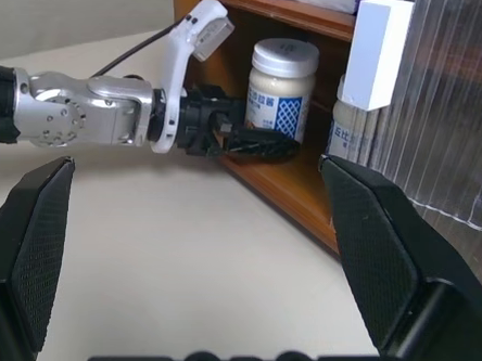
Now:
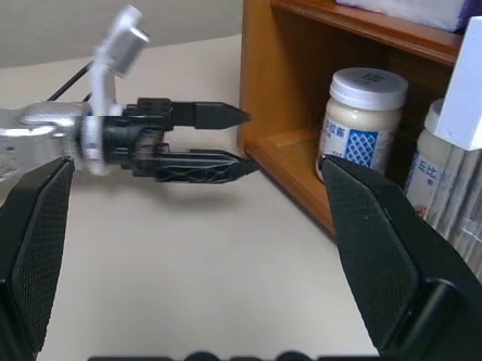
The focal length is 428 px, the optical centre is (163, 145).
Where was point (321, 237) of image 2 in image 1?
[259, 205]
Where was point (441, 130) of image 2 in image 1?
[346, 96]
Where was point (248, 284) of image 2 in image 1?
[197, 252]
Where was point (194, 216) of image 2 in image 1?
[143, 198]
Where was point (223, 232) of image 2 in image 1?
[170, 210]
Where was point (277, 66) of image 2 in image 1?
hidden
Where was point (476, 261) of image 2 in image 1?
hidden
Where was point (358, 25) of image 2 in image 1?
[275, 12]
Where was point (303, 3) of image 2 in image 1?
out of view
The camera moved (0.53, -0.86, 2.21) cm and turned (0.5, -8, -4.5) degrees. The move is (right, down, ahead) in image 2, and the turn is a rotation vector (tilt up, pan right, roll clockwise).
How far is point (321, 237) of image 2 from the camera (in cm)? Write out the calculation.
In image 1: (259, 205)
Lens distortion: small
With the camera's turn undone = (259, 205) rotated by (-0.5, 8, 4.5) degrees = (319, 221)
Shift in y = 221 − 237 = -16 px
Pixels from centre = 221 − 145 = 76 px
Depth = (focal length × move down − pixels from centre × move ahead) ÷ shift = (428 × (-0.86) − 76 × 2.21) ÷ (-16) = (-368.08 − 167.96) ÷ (-16) = -536.04 ÷ (-16) = 33.5 cm
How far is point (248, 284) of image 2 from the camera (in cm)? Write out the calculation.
In image 1: (197, 252)
Lens distortion: small
With the camera's turn undone = (197, 252) rotated by (-0.5, 8, 4.5) degrees = (249, 263)
Shift in y = 263 − 284 = -21 px
Pixels from centre = 263 − 145 = 118 px
Depth = (focal length × move down − pixels from centre × move ahead) ÷ shift = (428 × (-0.86) − 118 × 2.21) ÷ (-21) = (-368.08 − 260.78) ÷ (-21) = -628.86 ÷ (-21) = 29.9 cm
